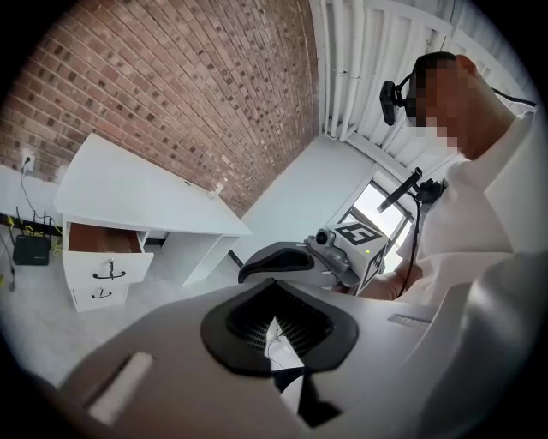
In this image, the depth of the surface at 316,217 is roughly 179 cm.
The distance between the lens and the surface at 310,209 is 182 cm.
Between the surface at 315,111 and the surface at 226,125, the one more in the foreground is the surface at 226,125.
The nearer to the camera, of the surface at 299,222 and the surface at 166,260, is the surface at 166,260.
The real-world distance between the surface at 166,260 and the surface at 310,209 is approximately 184 cm.
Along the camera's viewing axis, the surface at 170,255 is 100 cm out.
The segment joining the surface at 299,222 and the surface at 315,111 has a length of 158 cm.
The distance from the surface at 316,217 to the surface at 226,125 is 153 cm.
